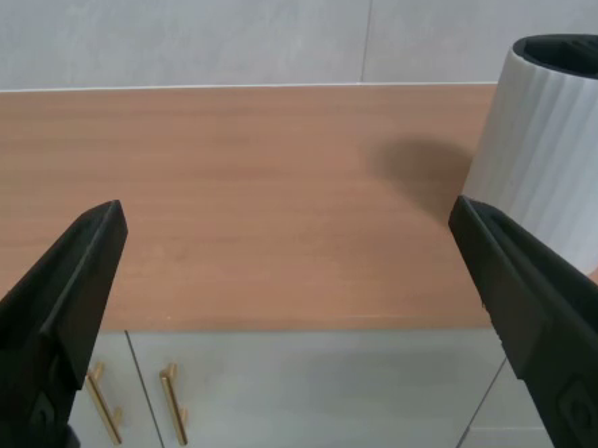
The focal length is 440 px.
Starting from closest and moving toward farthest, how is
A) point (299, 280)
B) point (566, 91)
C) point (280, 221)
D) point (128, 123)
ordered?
point (566, 91) → point (299, 280) → point (280, 221) → point (128, 123)

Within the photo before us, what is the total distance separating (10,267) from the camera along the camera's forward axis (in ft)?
1.35

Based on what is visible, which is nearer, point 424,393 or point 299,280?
point 299,280

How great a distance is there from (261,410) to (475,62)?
0.76m

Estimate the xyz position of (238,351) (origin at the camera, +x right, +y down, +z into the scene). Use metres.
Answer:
(-0.061, 0.126, 0.424)

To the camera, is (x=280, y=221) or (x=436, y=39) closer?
(x=280, y=221)

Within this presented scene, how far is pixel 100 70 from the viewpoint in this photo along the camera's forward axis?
816 mm

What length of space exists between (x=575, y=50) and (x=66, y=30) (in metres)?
0.79

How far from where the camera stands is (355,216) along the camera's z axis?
51.4 cm

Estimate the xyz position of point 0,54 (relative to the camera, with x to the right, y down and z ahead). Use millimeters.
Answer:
(-567, -323, 776)

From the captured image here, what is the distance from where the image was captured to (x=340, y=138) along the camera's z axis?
0.69 meters

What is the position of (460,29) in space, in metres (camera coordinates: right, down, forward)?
(0.297, -0.362, 0.847)

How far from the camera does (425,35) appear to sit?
2.777ft

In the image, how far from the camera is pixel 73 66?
0.81m

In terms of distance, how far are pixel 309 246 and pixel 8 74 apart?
73.6 centimetres

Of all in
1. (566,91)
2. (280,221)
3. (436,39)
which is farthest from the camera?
(436,39)

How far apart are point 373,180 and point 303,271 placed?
0.21 metres

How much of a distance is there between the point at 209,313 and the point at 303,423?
239 millimetres

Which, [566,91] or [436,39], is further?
[436,39]

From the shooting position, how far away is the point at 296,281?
42.1 cm

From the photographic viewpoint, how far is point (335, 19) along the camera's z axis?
81.3 centimetres

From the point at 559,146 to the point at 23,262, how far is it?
50.8 centimetres

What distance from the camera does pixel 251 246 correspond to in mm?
460
